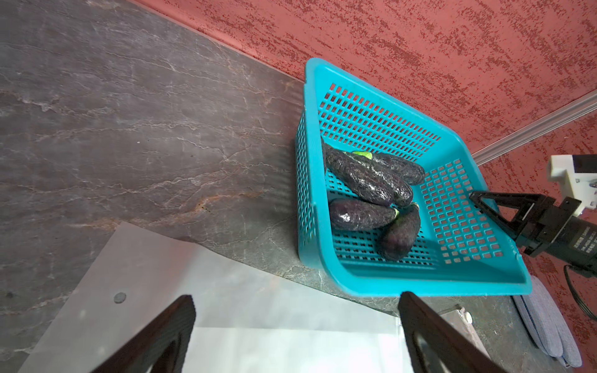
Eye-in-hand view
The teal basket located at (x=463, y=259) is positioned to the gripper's right.
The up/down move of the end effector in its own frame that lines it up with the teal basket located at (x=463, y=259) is 6.8 inches down.
